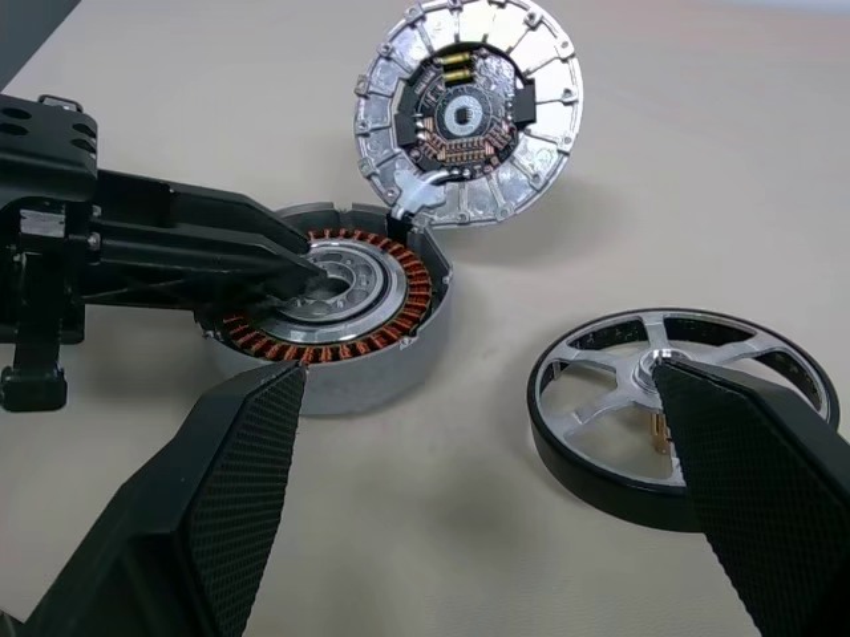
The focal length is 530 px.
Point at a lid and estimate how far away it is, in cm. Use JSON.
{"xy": [470, 92], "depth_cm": 20.8}
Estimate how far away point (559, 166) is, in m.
0.195
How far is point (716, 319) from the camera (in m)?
0.174
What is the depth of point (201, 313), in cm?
17.4
